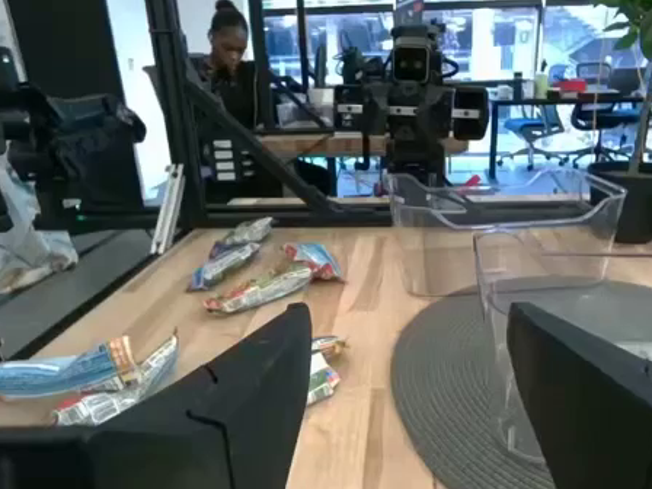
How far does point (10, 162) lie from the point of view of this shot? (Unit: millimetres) The camera is 828 mm from point (10, 162).
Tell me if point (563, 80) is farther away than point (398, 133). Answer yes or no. Yes.
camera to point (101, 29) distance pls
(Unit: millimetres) Approximately 3214 mm.
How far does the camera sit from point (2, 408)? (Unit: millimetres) About 397 mm from the camera.
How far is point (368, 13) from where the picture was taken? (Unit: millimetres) 4535 mm or so.
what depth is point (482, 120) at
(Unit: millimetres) Maybe 531 mm.
